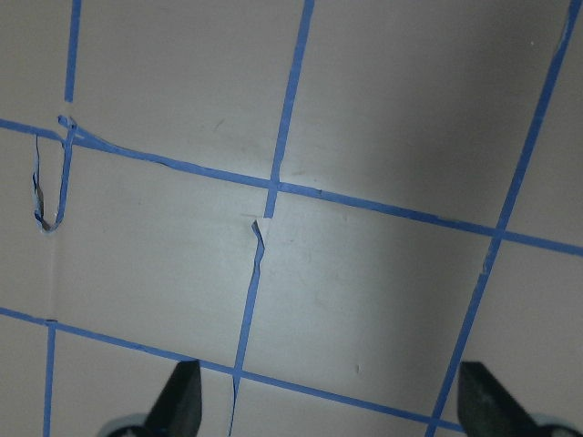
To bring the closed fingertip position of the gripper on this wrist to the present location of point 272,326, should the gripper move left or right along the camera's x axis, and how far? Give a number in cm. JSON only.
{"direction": "left", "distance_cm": 3.9}

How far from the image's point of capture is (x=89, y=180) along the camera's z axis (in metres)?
0.480

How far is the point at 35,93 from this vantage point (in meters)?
0.462

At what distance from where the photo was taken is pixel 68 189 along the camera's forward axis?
48.6 centimetres

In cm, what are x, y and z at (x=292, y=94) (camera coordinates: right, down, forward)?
(-0.3, -12.6, 43.1)

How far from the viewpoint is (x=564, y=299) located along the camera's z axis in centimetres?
45.0

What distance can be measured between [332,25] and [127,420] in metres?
0.543

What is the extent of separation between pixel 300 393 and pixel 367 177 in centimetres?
27.7

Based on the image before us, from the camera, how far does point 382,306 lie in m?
0.476

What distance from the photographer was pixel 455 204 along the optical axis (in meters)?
0.439

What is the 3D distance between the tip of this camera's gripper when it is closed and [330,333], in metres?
0.341

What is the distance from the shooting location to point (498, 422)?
11.6 centimetres

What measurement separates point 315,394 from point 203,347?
14.8 centimetres

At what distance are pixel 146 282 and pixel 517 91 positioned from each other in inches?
17.77

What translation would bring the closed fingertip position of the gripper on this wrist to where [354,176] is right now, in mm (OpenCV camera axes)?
(51, -102, 284)

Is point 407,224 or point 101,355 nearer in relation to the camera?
point 407,224

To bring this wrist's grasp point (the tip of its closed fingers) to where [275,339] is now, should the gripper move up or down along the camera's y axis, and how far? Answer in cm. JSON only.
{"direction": "down", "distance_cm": 8.6}

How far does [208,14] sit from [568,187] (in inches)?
15.78

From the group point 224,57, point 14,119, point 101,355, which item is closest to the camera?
point 224,57

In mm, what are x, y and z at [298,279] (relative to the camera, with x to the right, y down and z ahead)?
(3, 71, 480)

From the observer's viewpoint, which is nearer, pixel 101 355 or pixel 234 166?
pixel 234 166

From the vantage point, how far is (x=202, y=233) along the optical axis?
18.90 inches

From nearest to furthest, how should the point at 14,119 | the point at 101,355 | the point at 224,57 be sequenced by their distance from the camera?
the point at 224,57
the point at 14,119
the point at 101,355

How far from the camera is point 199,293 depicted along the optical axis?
49.9 cm

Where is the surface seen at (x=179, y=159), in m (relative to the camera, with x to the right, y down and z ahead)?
(-0.127, -0.064, 0.462)

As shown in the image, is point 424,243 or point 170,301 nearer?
point 424,243

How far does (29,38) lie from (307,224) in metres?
0.358
